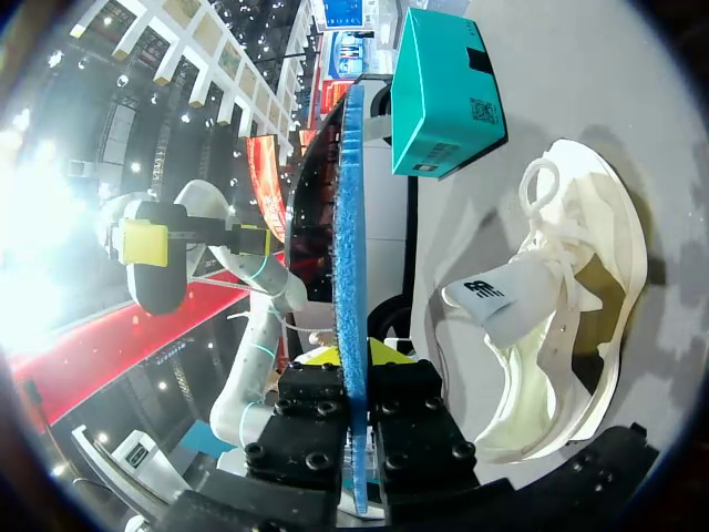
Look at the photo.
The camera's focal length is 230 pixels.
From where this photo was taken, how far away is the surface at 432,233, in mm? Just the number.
726
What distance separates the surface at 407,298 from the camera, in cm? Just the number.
260.6
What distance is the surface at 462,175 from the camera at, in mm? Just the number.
472
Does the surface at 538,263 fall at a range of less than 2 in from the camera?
no
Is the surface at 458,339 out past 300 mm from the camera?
yes
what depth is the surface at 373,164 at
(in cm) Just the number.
248.0
